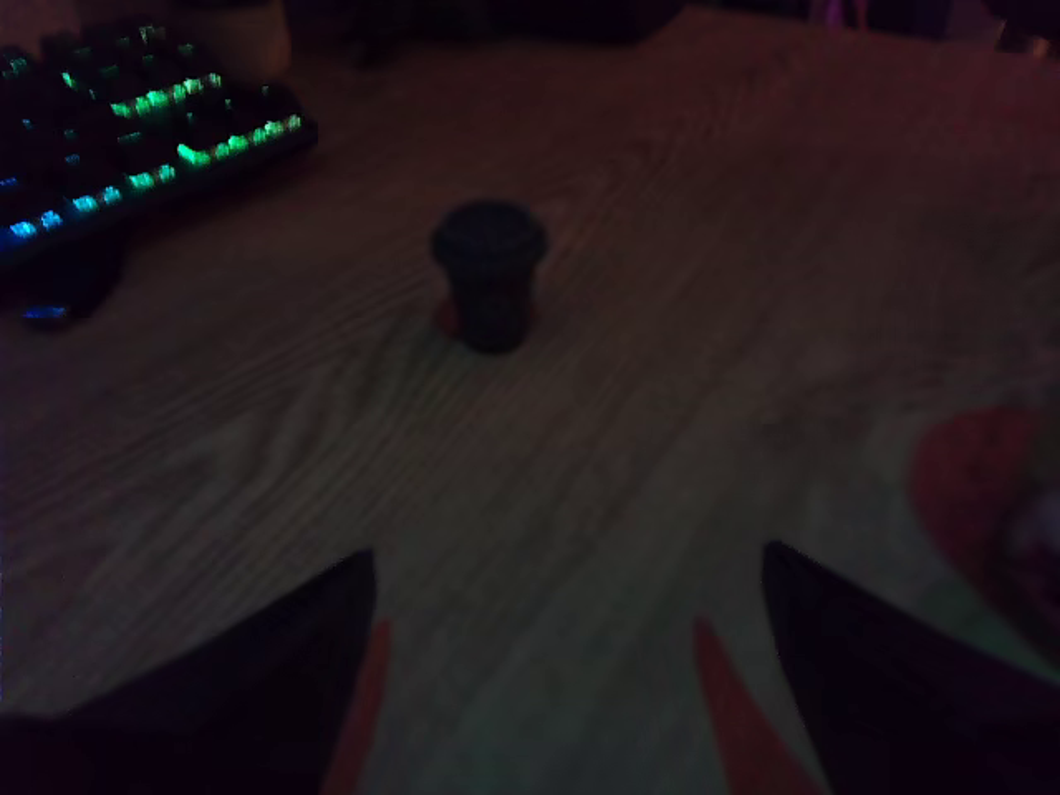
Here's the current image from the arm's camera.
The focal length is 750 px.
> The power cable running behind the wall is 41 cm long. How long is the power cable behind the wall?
41 cm
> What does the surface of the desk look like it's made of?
It looks like wood, or something with a wood-grain finish.
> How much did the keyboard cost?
The photo can't tell me that.
> Teleop here, how wide is the dark round-topped capsule at [491, 275] so I can set the jaws?
2.9 centimetres
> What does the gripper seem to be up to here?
It seems to be reaching toward a small dark cup-shaped object, perhaps to pick it up.
